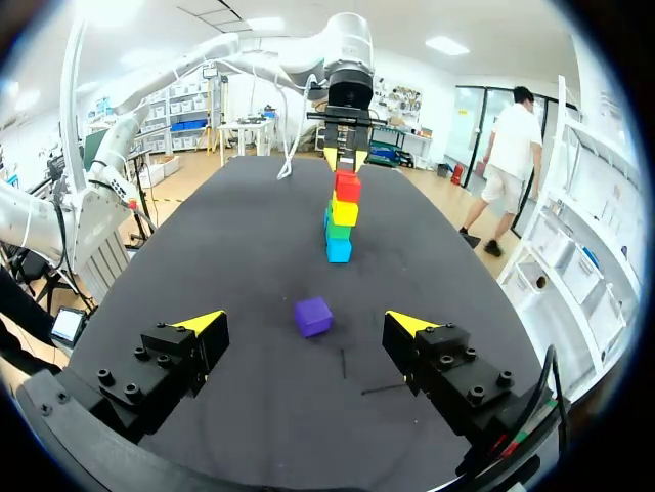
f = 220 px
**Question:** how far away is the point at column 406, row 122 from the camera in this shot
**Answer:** Roughly 3988 mm.

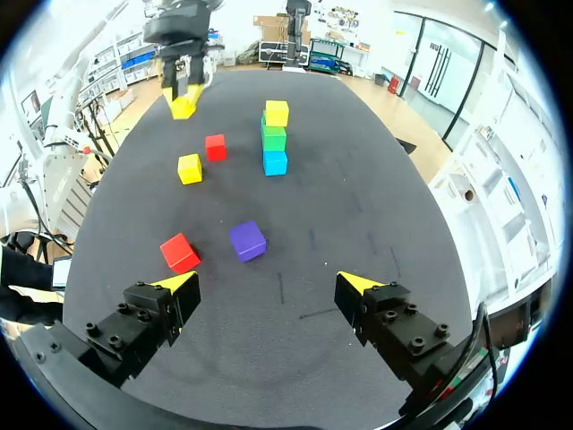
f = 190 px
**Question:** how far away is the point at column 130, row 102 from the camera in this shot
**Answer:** Roughly 2172 mm.

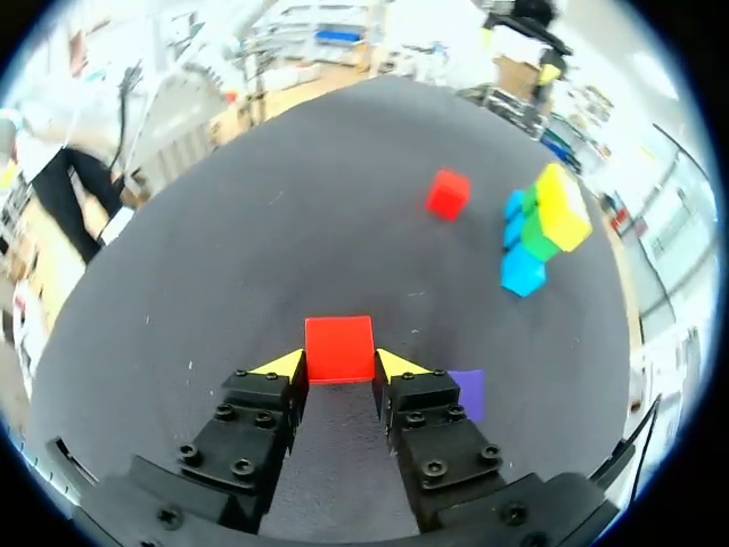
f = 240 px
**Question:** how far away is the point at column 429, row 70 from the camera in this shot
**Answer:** Roughly 2292 mm.

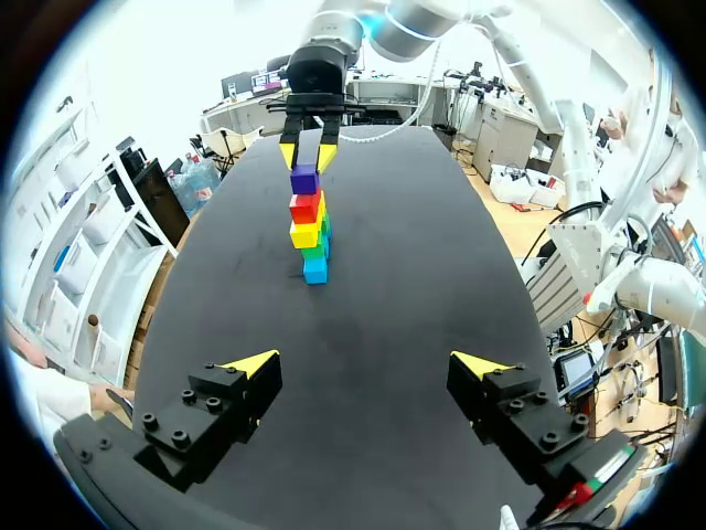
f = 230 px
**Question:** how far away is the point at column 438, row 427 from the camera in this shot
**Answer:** Roughly 223 mm.

